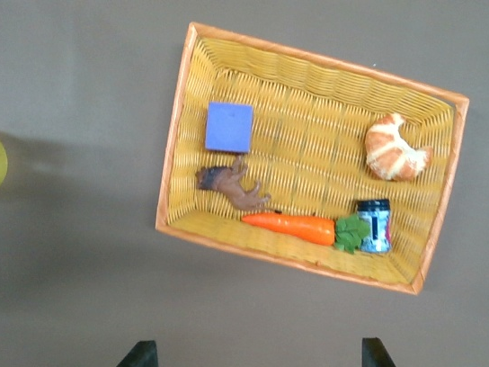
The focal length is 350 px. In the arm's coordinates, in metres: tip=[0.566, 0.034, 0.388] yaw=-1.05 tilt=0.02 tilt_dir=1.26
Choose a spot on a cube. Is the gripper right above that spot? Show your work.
Cube: at (229, 121)
Spot straight below the gripper: (278, 231)
Gap right in the image ~ -0.062 m
Gap up in the image ~ 0.158 m
Image right, in the arm's axes = (cos(yaw), sin(yaw)) = (cos(-1.05), sin(-1.05)) = (0.498, -0.867)
Image up, in the arm's axes = (-sin(yaw), cos(yaw)) = (0.867, 0.498)
Move = gap right * image right + gap up * image up = -0.062 * (0.498, -0.867) + 0.158 * (0.867, 0.498) = (0.106, 0.132) m
Goal = tip + move = (0.566, 0.034) + (0.106, 0.132) = (0.672, 0.166) m
Length of the move = sqrt(0.106**2 + 0.132**2) = 0.169 m
Lined up (within 0.02 m)? 0.169 >= 0.02, so no
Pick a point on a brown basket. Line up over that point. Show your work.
Brown basket: at (316, 103)
Spot straight below the gripper: (278, 231)
Gap right in the image ~ 0.062 m
Gap up in the image ~ 0.194 m
Image right, in the arm's axes = (cos(yaw), sin(yaw)) = (cos(-1.05), sin(-1.05)) = (0.498, -0.867)
Image up, in the arm's axes = (-sin(yaw), cos(yaw)) = (0.867, 0.498)
Move = gap right * image right + gap up * image up = 0.062 * (0.498, -0.867) + 0.194 * (0.867, 0.498) = (0.199, 0.043) m
Goal = tip + move = (0.566, 0.034) + (0.199, 0.043) = (0.765, 0.077) m
Length of the move = sqrt(0.199**2 + 0.043**2) = 0.204 m
Lined up to begin with (within 0.02 m)? 0.204 >= 0.02, so no
